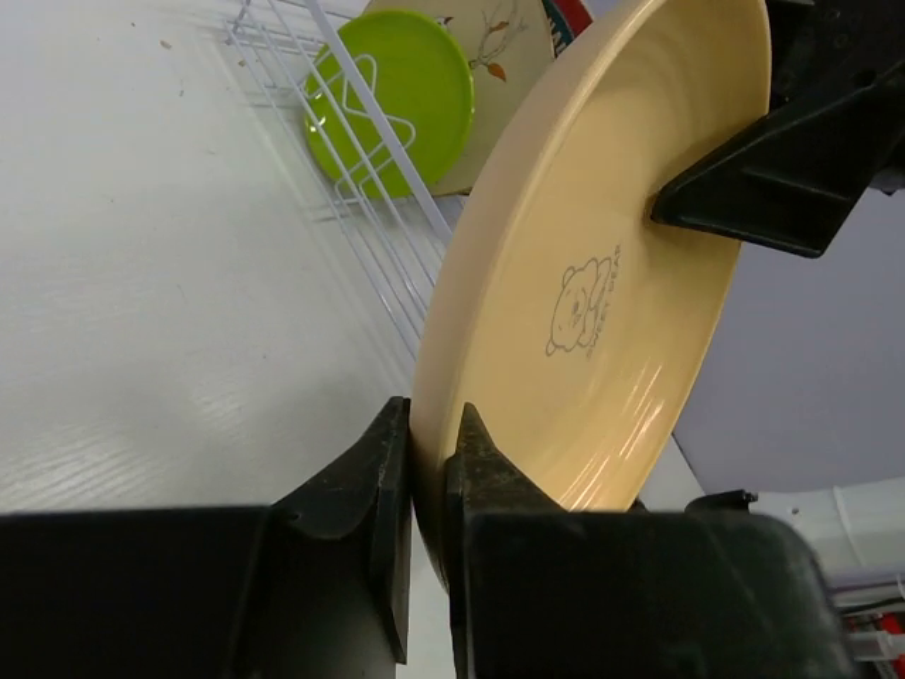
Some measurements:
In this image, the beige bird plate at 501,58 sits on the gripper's right.
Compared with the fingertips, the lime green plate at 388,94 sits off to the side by 2 in left.
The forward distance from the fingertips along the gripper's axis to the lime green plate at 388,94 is 14 in.
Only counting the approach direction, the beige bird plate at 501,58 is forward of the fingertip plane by 16 in.
